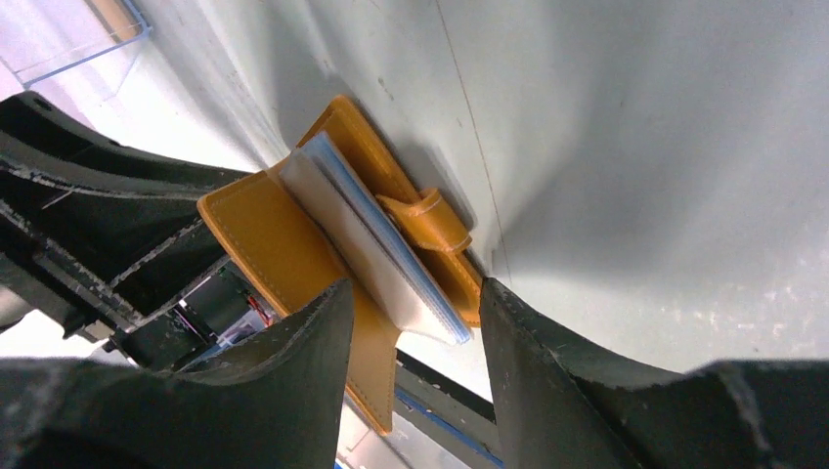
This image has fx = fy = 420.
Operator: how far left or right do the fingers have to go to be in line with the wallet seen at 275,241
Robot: left 5.3 cm
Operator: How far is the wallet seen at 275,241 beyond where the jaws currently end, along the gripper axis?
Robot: about 1.6 cm
